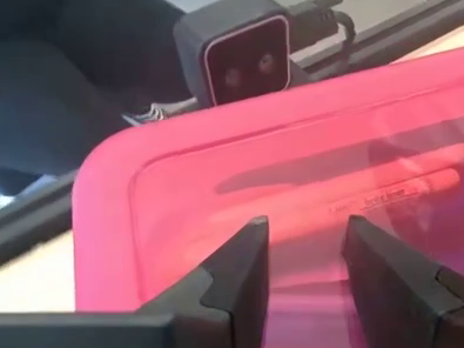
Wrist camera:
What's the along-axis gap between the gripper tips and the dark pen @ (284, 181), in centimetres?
Around 3.4 centimetres forward.
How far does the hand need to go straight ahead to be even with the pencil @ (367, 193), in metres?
About 0.037 metres, forward only.
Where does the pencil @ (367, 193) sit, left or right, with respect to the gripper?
Right.
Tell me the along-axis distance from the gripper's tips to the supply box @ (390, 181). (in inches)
Approx. 1.6 inches.
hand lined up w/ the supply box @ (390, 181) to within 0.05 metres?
Yes.
